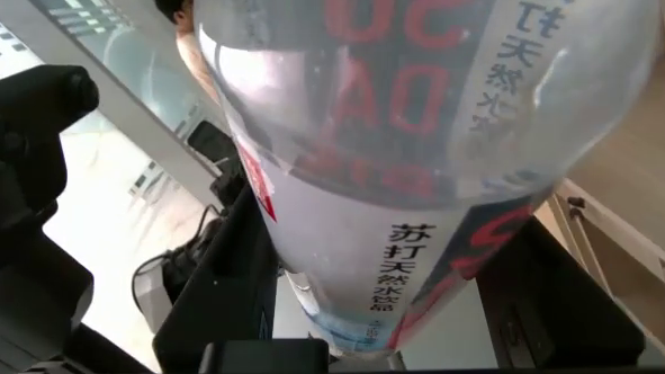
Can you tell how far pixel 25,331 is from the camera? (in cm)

22.5 centimetres.

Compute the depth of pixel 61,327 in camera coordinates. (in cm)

23.9 centimetres.

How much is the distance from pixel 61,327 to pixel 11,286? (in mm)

41 millimetres.

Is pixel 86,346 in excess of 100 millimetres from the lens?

Yes.

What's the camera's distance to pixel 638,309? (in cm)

90.2 centimetres.

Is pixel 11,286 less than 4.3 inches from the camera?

No.

